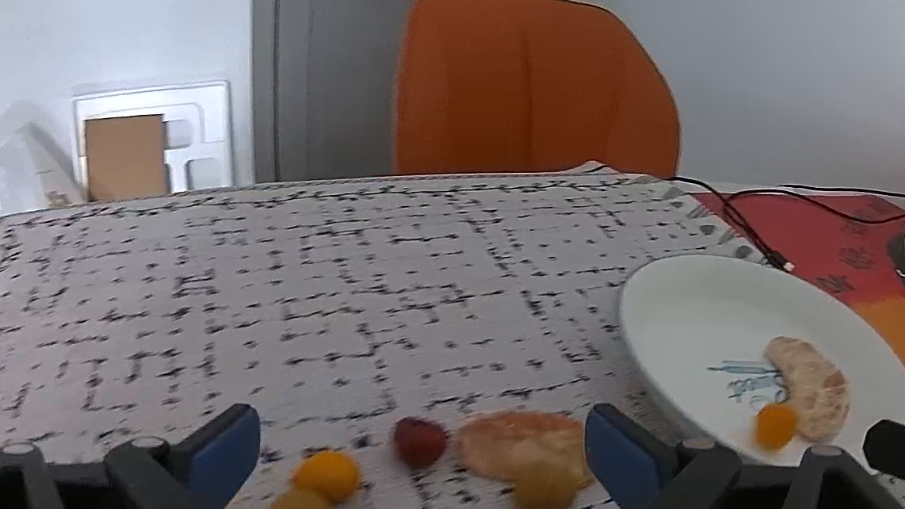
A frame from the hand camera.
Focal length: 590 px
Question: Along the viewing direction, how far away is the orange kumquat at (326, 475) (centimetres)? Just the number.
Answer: 23.5

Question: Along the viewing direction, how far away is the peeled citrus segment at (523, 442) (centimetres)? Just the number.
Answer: 26.4

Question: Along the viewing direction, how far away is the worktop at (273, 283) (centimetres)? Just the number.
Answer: 37.7

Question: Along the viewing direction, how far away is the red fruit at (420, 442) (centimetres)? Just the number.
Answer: 25.7

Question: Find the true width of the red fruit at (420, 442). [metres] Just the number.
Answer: 0.025

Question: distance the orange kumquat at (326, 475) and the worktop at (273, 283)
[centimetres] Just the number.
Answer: 17.2

